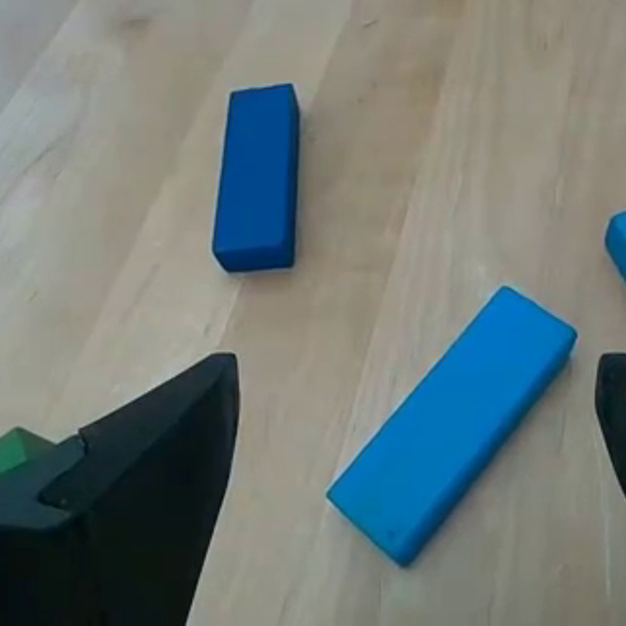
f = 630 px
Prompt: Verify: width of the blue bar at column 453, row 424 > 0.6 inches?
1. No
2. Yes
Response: 2.

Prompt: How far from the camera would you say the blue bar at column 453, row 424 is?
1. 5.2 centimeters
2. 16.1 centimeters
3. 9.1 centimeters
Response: 2.

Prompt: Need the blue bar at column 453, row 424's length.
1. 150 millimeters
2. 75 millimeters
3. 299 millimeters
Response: 2.

